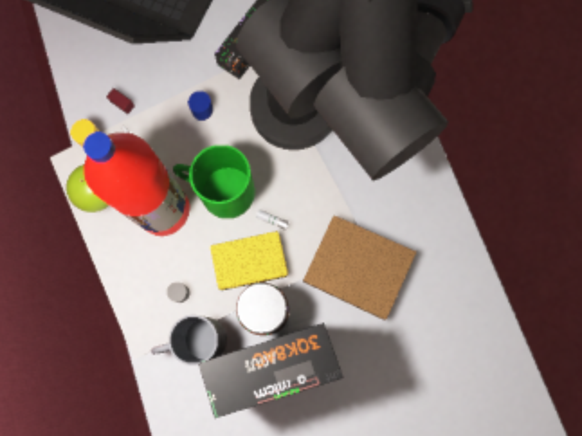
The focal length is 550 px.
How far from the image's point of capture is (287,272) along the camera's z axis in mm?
827

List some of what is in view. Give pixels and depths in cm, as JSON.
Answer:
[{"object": "sponge", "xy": [249, 260], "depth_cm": 82.9}, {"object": "box", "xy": [359, 267], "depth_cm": 82.9}, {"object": "bottle", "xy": [134, 182], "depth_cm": 62.1}]

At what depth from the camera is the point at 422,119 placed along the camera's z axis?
0.639 m

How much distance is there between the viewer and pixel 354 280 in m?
0.825

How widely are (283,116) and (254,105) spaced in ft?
0.203

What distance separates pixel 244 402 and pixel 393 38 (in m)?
0.425

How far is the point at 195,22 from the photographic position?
3.039ft

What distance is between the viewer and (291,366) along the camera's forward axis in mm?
617

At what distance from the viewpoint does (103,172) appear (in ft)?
1.951

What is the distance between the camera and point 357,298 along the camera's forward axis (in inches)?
32.27

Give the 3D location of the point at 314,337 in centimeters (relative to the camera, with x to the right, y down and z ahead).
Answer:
(2.5, 13.4, 62.3)

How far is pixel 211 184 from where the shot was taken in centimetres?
87.5

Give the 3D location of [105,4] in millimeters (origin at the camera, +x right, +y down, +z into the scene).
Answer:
(-309, -356, 900)
